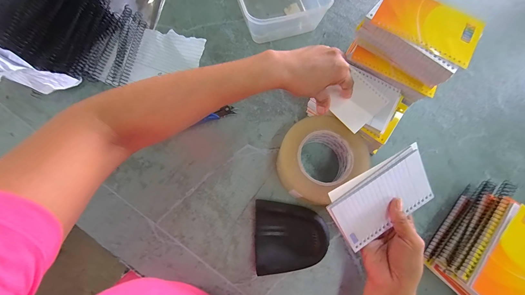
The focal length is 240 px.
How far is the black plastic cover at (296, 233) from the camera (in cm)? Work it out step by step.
Opposite edges: (261, 199), (261, 276)
Physical size ≈ 11.2 cm
Size in the image = 276 − 199 = 77 px
Depth = focal length × physical size / size in the image = 240 × 11.2 / 77 = 34.9 cm
